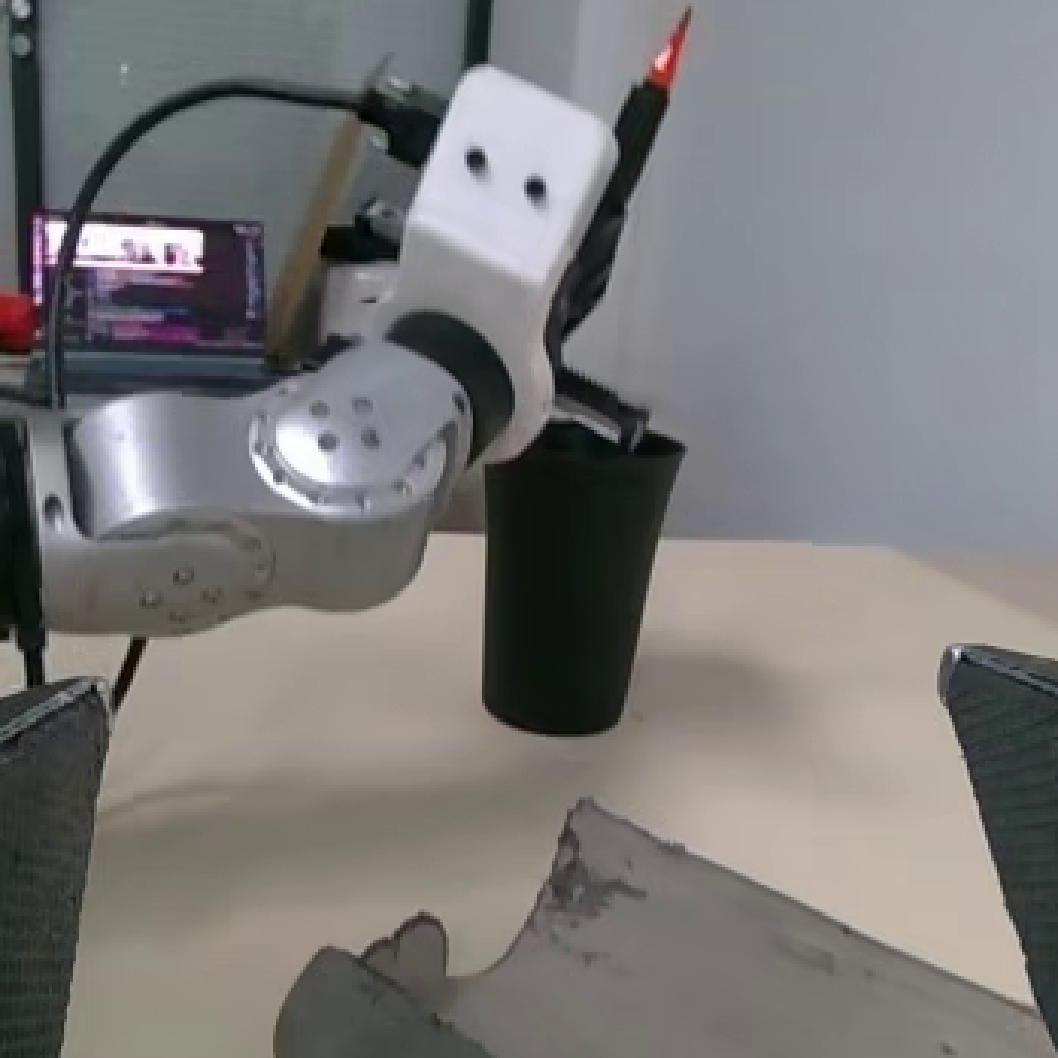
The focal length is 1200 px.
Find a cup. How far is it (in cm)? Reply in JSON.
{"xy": [583, 619], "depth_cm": 49.1}
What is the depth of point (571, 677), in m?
0.500
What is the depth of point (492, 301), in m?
0.355
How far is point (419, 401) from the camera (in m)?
0.343
